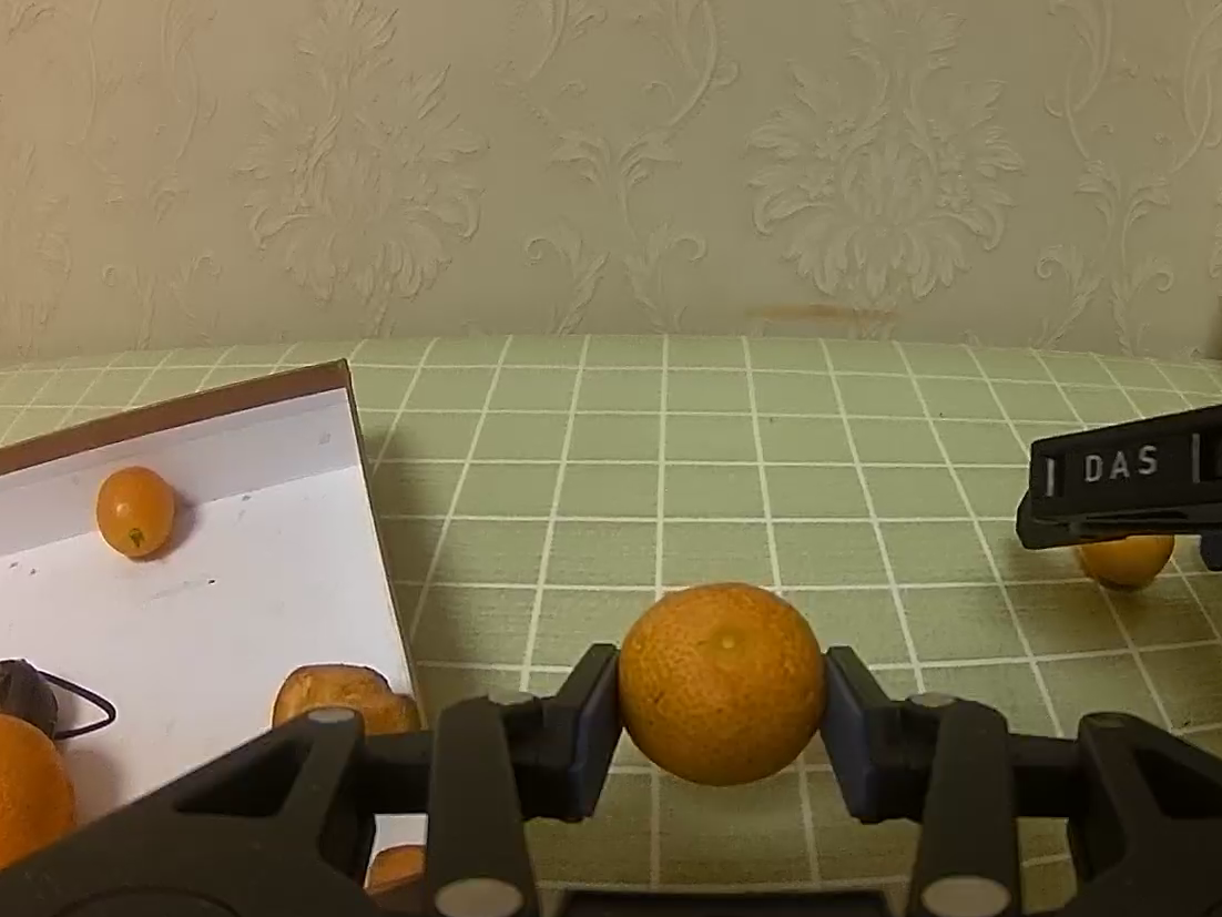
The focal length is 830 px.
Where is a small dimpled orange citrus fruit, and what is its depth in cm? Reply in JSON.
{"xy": [723, 669], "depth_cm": 13.1}
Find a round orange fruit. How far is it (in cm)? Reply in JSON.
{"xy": [138, 509], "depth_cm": 23.5}
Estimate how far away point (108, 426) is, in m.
0.243
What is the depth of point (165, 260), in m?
0.371
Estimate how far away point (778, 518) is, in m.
0.289
